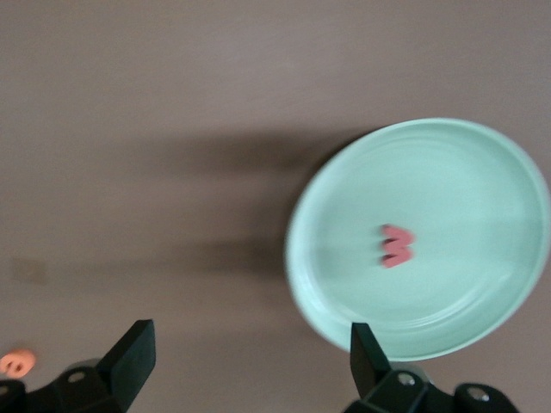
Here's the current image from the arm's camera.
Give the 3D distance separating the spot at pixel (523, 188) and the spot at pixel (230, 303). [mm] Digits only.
248
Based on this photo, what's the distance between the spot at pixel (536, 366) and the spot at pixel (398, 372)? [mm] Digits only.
301
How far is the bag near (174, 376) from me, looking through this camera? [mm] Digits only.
not visible
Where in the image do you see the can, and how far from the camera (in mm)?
no can in this image
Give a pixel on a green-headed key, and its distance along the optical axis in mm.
green-headed key not visible
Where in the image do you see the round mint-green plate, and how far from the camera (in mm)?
(482, 181), 255 millimeters
